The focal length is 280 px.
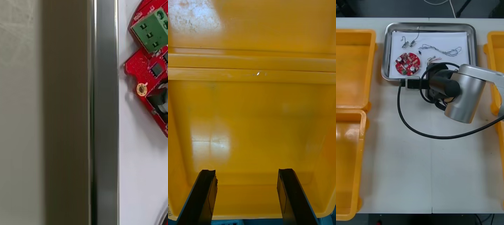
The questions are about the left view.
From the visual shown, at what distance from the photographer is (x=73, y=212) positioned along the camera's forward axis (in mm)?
123

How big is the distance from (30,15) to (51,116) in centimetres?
4.0

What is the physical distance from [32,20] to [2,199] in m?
0.069

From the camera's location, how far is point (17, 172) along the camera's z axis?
0.110m

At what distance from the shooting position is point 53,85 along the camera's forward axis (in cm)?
11.6

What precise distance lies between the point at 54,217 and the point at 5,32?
0.077 metres

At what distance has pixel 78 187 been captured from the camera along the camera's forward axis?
12.4 cm

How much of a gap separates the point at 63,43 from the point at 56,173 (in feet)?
0.178

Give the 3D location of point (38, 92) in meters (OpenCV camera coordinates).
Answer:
(-0.018, -0.008, 0.113)

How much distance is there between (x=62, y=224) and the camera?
0.121 meters

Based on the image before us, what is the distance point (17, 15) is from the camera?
0.350 ft

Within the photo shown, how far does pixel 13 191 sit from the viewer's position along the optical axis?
0.358 ft

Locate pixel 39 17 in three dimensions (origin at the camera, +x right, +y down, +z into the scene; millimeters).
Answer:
(-17, -37, 111)

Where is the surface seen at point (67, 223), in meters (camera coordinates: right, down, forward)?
(-0.007, 0.049, 0.122)

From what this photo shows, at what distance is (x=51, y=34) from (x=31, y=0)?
0.048 ft

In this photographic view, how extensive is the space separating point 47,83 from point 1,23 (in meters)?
0.028

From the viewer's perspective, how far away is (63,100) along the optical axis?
0.118 meters

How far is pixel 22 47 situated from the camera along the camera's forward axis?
10.8cm
